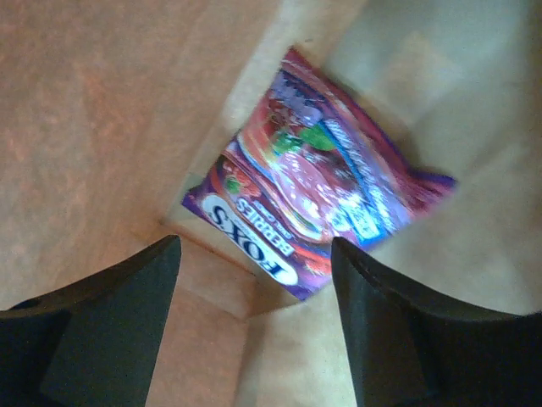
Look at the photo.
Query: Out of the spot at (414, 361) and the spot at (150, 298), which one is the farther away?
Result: spot at (150, 298)
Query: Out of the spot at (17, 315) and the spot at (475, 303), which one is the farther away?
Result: spot at (475, 303)
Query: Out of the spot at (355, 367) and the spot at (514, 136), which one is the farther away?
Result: spot at (514, 136)
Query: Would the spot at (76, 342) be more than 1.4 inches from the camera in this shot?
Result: yes
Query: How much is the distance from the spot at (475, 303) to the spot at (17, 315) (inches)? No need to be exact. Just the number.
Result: 8
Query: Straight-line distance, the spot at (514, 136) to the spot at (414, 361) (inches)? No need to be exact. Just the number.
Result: 6
